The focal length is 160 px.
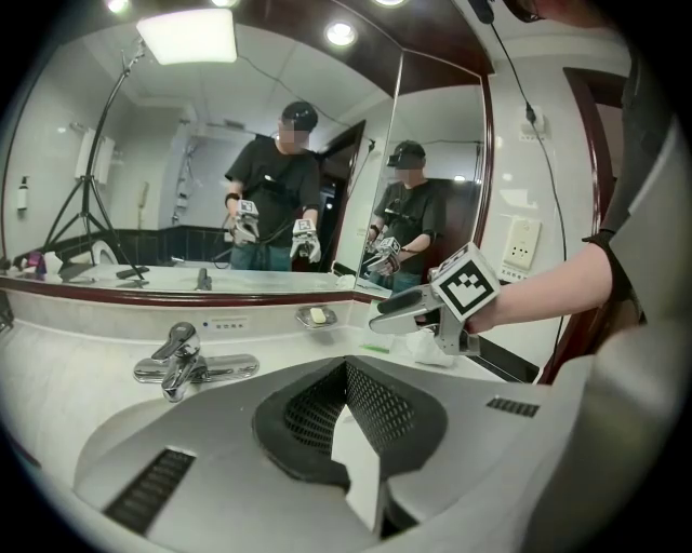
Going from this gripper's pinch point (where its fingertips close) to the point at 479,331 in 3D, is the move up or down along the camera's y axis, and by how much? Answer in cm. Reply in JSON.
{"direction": "down", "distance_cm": 3.4}

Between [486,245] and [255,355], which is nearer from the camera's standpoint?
[255,355]

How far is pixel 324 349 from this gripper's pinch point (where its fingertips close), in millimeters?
350

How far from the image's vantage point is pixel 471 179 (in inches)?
17.00

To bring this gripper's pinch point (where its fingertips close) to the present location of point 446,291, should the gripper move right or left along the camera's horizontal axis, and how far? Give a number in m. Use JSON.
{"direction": "right", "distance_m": 0.120}

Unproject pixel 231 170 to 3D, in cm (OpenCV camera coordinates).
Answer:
(-62.3, -59.1, 72.2)

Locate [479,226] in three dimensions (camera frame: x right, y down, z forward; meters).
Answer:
(0.458, -0.160, 0.434)

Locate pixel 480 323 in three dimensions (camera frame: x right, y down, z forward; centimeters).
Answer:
(20.4, 7.3, 19.0)

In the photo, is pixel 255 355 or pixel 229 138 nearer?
pixel 255 355

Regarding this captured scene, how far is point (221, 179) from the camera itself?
159.0 cm

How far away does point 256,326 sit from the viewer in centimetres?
37.9

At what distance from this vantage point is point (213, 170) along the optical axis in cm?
148.8

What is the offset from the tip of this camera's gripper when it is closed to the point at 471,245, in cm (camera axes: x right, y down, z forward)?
(15.5, -8.9, 6.0)

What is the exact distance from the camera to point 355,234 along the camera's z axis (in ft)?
3.242

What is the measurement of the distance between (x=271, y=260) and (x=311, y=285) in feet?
1.084

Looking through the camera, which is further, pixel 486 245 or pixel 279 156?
pixel 279 156

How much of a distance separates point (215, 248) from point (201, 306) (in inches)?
84.29

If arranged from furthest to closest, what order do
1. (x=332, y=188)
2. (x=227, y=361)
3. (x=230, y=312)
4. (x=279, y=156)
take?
(x=332, y=188)
(x=279, y=156)
(x=230, y=312)
(x=227, y=361)

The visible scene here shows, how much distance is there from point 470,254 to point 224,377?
1.508 feet

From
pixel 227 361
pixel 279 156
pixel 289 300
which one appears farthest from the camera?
pixel 279 156

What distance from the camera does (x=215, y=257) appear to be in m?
1.888

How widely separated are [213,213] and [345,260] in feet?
6.296

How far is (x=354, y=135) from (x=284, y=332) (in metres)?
1.410

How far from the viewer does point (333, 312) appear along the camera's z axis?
456mm

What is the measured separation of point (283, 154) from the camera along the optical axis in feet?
2.536

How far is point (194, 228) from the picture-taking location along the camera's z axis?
1.615 m

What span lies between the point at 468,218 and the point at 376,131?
2.684ft
